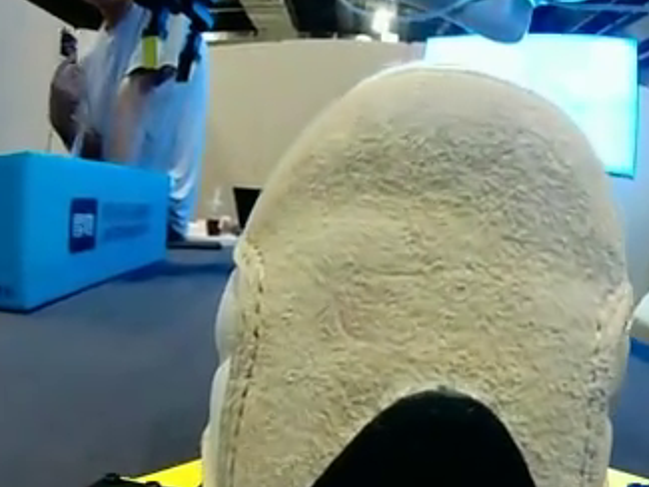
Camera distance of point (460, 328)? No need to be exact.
5 cm.
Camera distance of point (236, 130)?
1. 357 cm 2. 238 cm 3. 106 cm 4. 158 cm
2
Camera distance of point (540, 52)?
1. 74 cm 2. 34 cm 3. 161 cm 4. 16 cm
3
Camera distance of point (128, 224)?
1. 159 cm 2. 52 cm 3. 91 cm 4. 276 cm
2
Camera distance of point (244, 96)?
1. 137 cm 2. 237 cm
2
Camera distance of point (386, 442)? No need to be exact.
5 cm.
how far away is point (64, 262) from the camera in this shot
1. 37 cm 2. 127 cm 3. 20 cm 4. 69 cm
1
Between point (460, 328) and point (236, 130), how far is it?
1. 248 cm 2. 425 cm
1
